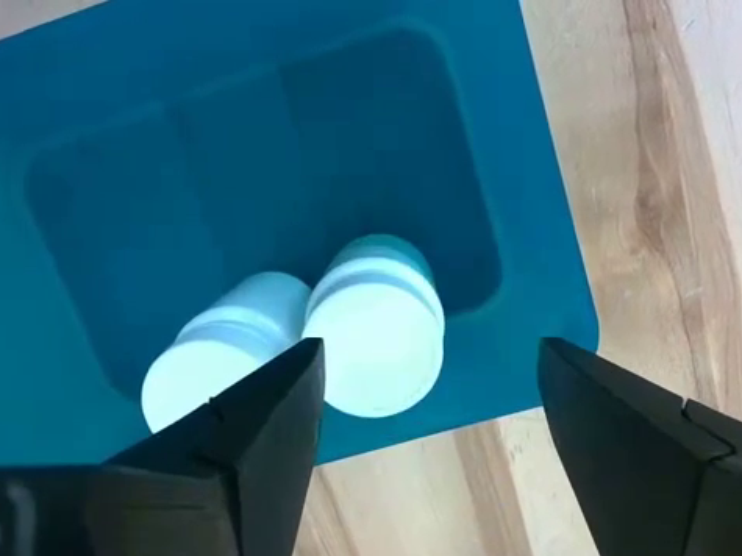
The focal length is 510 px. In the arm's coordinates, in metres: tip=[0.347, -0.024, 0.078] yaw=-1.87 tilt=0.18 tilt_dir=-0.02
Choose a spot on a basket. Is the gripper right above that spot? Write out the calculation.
Basket: pixel (88, 125)
Where the gripper would land: (442, 340)
Gap right in the picture ≈ -0.129 m
Gap up in the picture ≈ 0.059 m
Picture right, in the arm's axes = (cos(yaw), sin(yaw)) = (cos(-1.87), sin(-1.87)) = (-0.295, -0.956)
Picture up, in the arm's axes = (-sin(yaw), cos(yaw)) = (0.956, -0.295)
Move = gap right × picture right + gap up × picture up = -0.129 × (-0.295, -0.956) + 0.059 × (0.956, -0.295) = (0.094, 0.106) m
Goal = tip + move = (0.347, -0.024) + (0.094, 0.106) = (0.441, 0.082) m
Length of the move = √(0.094² + 0.106²) = 0.142 m
Lined up (within 0.02 m)? 0.142 ≥ 0.02, so no
